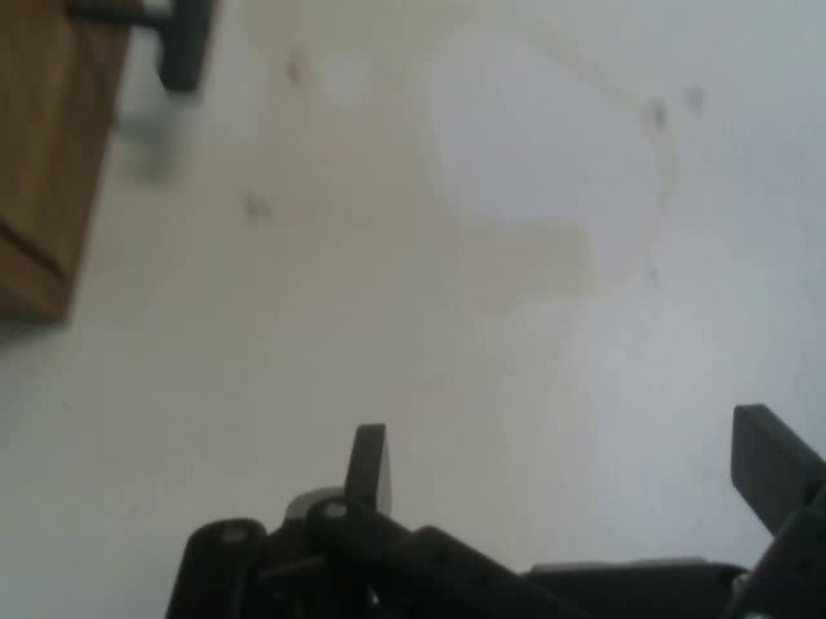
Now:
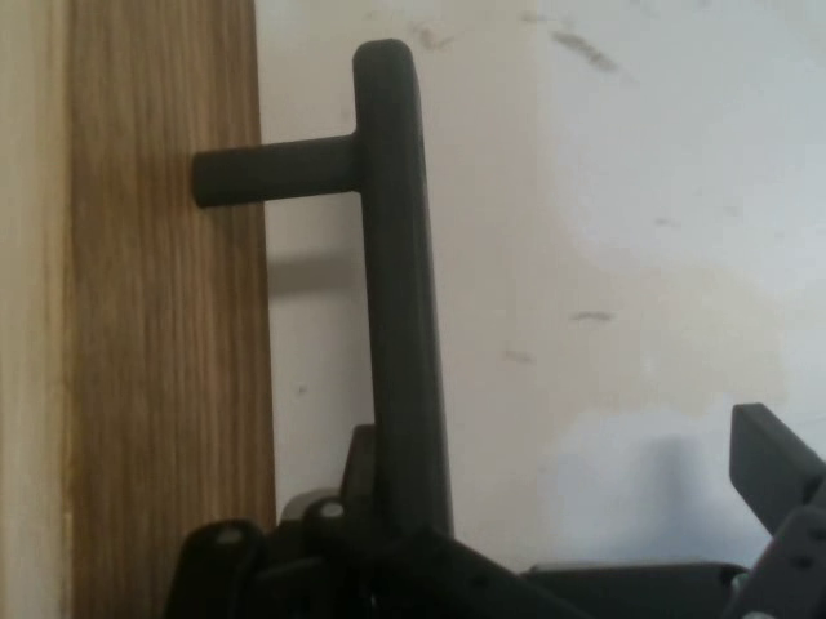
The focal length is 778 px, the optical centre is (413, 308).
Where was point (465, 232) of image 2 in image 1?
out of view
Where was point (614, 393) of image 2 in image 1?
[452, 26]
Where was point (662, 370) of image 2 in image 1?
[481, 21]
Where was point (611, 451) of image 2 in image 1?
[442, 53]
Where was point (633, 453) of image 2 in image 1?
[454, 57]
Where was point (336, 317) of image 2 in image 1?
out of view
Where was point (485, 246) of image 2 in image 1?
out of view
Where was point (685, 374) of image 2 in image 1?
[493, 25]
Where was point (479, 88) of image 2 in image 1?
out of view
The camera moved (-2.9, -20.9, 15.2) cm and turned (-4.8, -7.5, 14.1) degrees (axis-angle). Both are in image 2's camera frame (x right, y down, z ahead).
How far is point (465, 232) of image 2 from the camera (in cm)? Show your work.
Match in image 1: out of view, so can't triangulate
Depth by eye ≈ 24.7 cm
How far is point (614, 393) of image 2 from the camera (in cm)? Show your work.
Match in image 1: (452, 26)
Lens distortion: small
Without the rotation = (452, 26) rotated by (4.8, 7.5, -14.1) degrees = (476, -67)
Parallax in y = -67 − 393 = -460 px
Pixels from centre = -67 − 308 = -375 px
Depth = (focal length × move down − pixels from centre × move ahead) / parallax = (778 × (-20.9) − (-375) × 15.2) / (-460) = (-16260.2 − (-5700)) / (-460) = -10560.2 / (-460) = 23.0 cm
